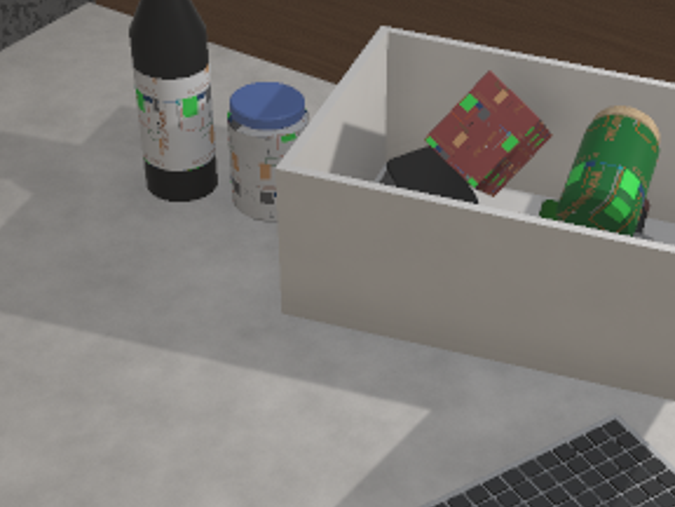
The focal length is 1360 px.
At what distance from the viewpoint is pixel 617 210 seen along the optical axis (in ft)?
3.981

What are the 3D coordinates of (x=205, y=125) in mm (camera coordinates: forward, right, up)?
(1489, -136, 134)

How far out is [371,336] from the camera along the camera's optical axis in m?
1.344

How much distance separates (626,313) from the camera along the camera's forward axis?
4.017ft

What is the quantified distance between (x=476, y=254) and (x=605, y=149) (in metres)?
0.156

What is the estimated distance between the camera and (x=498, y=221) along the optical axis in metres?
1.218

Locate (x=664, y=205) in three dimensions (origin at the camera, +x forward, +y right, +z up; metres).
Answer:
(1.484, 0.360, 0.055)

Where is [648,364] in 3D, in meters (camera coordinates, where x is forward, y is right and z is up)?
(1.250, 0.289, -0.104)

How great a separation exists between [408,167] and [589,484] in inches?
18.49

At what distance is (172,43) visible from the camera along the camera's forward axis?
1.416 metres

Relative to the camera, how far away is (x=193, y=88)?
1.453 meters

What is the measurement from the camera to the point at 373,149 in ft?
5.016

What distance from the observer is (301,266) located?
4.361 ft

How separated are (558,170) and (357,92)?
24.7 centimetres

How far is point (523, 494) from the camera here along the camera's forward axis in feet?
3.767
